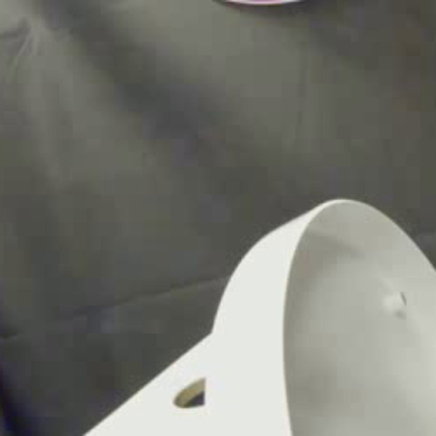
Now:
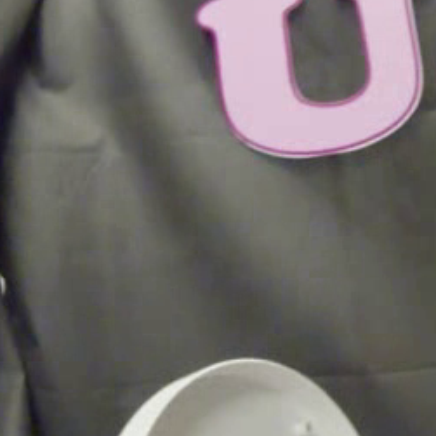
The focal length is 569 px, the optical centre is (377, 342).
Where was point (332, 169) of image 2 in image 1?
[323, 14]
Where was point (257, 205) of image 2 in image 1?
[233, 62]
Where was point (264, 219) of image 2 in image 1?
[243, 76]
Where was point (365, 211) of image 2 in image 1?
[367, 54]
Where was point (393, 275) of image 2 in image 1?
[417, 128]
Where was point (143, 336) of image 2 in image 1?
[117, 242]
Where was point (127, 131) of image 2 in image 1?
[60, 4]
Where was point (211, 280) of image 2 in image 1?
[193, 159]
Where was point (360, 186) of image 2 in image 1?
[359, 28]
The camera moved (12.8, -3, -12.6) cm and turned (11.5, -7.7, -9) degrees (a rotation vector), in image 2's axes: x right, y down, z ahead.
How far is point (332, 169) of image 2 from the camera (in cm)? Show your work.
Match in image 1: (323, 14)
Lens distortion: too large to triangulate
Depth by eye ≈ 67.8 cm
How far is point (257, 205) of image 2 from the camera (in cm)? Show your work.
Match in image 1: (233, 62)
Lens distortion: too large to triangulate
Depth by eye ≈ 68.7 cm
